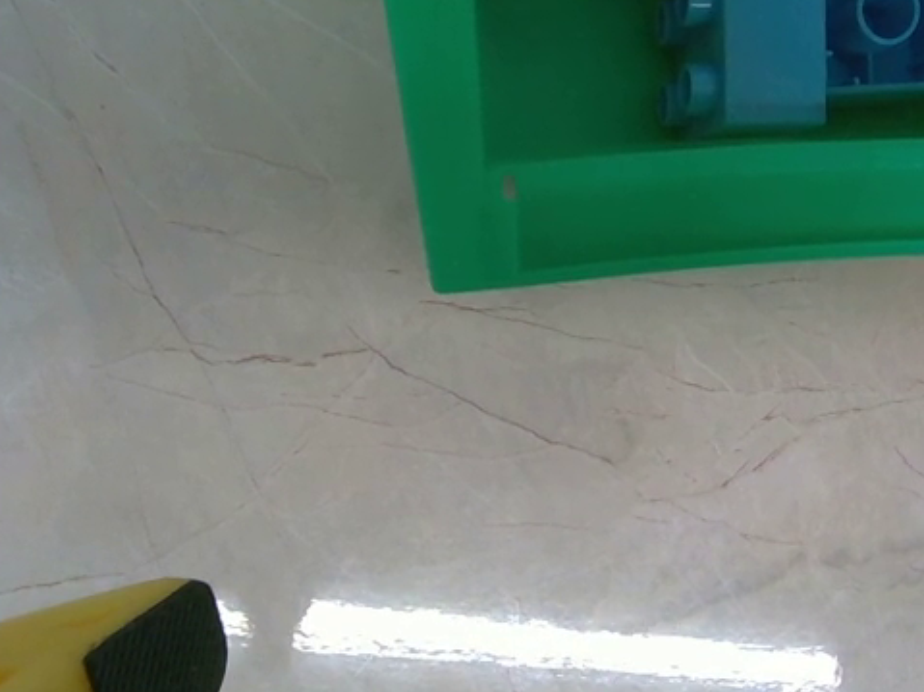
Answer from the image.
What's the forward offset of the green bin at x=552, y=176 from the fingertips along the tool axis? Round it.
5 cm.
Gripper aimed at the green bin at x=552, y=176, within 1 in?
No.
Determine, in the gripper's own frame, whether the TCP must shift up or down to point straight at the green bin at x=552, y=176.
Up.
